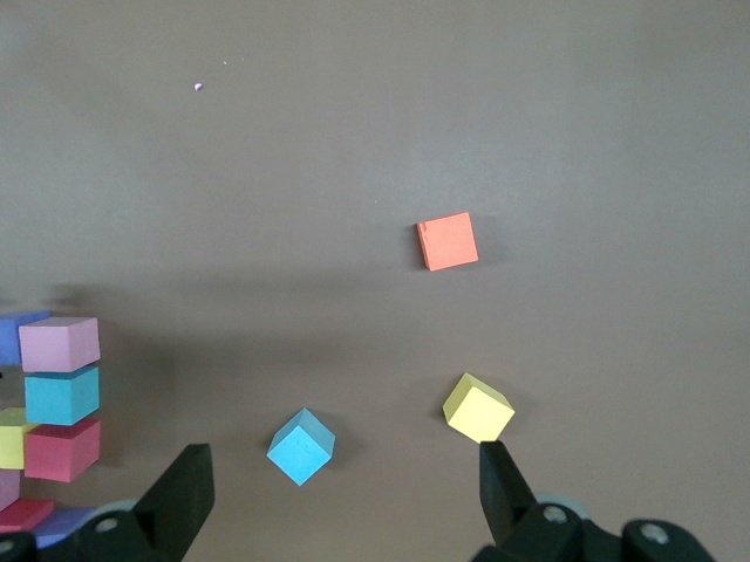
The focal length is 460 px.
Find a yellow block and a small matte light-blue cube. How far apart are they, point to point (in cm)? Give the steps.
Yellow block: pixel (475, 409), depth ~ 56.6 cm
Small matte light-blue cube: pixel (300, 450), depth ~ 57.6 cm
Gap in the image plane ~ 22.7 cm
Depth gap = 57.6 - 56.6 = 1.0 cm
Distance = sqrt(gap in the image plane**2 + depth gap**2) = sqrt(22.7**2 + 1.0**2) = 22.7 cm
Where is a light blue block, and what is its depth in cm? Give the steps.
Pixel: (61, 398)
Edge pixels: (60, 372), (64, 423)
Size in pixels = sqrt((64 - 60)**2 + (423 - 372)**2) = 51 px
True size ~ 6.6 cm
Depth = focal length * true size / size in pixels = 460 * 6.6 / 51 = 59.5 cm
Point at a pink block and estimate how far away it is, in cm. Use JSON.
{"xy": [59, 344], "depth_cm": 56.3}
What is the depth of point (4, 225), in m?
0.61
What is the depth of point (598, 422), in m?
0.63
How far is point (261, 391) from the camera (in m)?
0.63
